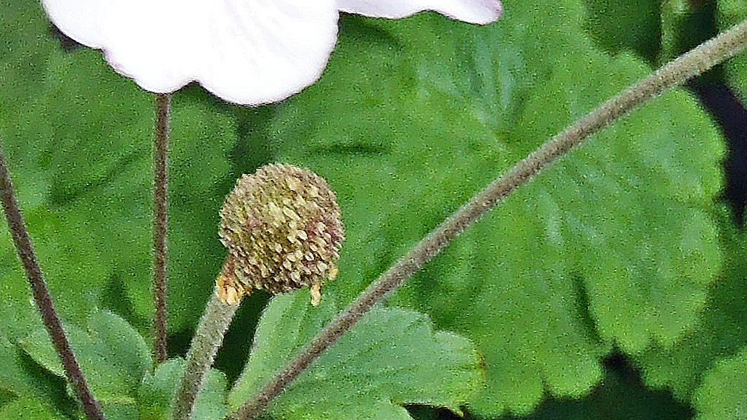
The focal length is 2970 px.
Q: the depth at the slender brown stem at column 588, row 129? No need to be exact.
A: Roughly 29cm.
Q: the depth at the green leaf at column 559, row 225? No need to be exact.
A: Roughly 41cm.
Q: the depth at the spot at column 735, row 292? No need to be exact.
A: Roughly 42cm.
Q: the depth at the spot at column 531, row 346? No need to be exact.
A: Roughly 40cm.
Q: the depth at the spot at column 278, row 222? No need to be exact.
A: Roughly 29cm.
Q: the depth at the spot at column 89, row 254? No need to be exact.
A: Roughly 41cm.
